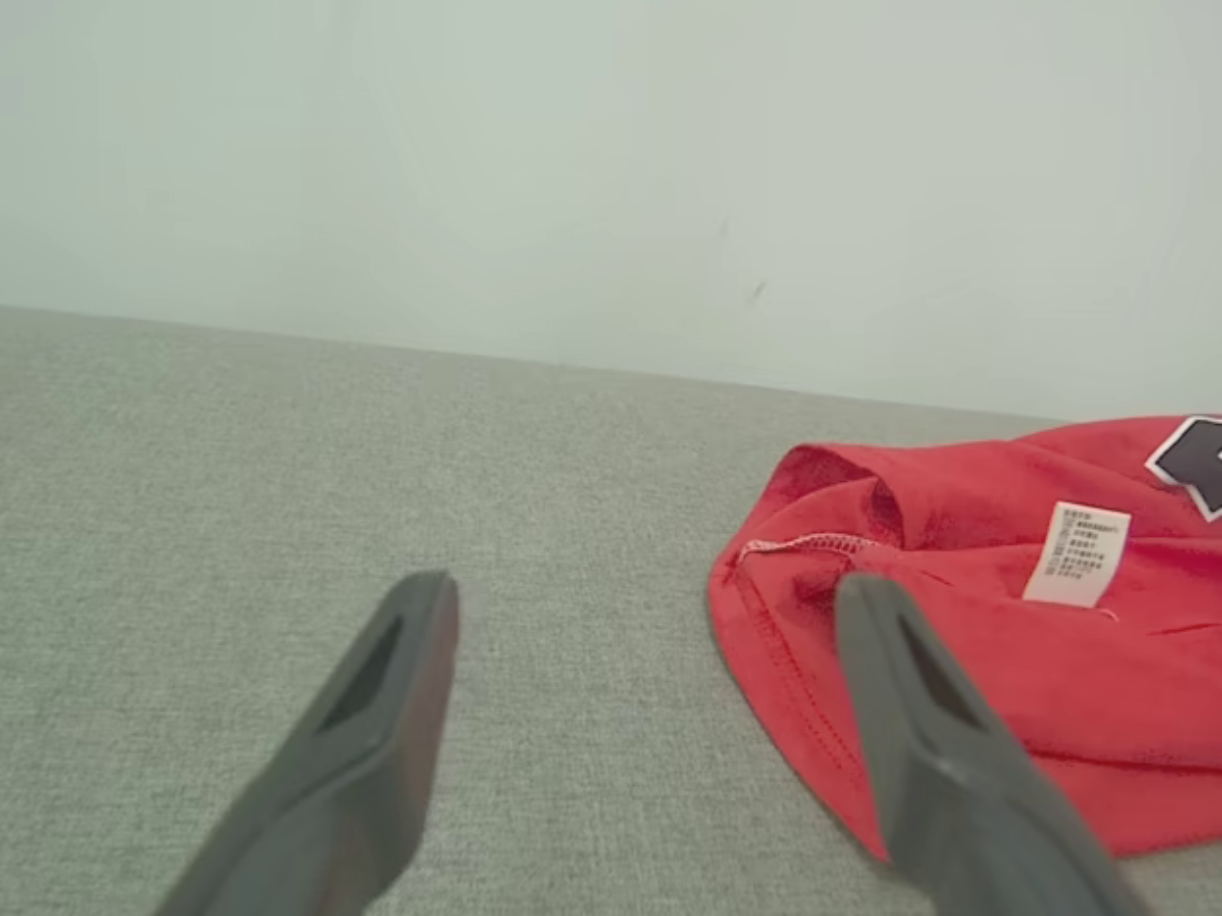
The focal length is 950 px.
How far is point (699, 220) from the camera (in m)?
0.609
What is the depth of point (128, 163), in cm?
53.8
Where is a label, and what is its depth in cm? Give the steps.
Location: (1087, 530)
Edge pixels: (1062, 602), (1097, 508)
Apparent size = sqrt((1097 - 1062)^2 + (602 - 508)^2) = 100 px
True size: about 3.0 cm
Distance from the camera = focal length * true size / apparent size = 950 * 3.0 / 100 = 28.5 cm
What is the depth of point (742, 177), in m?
0.598
